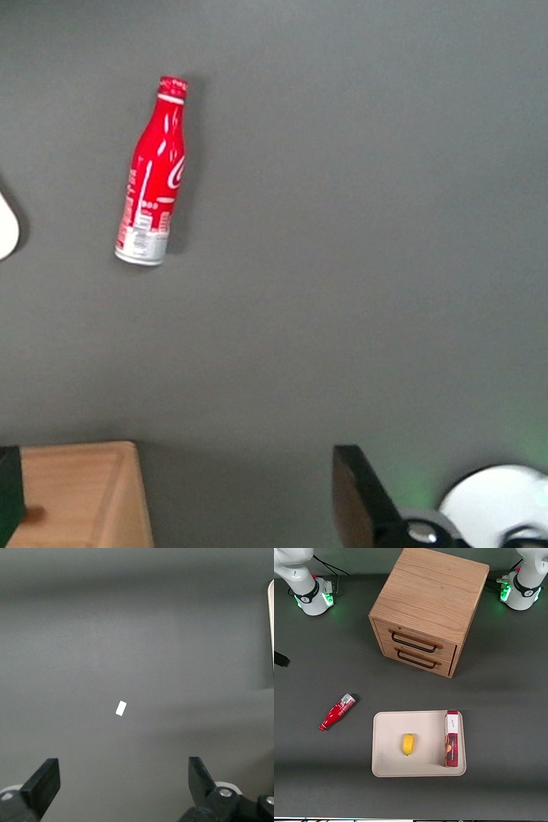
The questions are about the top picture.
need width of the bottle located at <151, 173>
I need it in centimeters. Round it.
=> 5 cm
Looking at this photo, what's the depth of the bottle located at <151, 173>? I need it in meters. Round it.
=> 0.50 m
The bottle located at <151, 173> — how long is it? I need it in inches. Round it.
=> 7 in
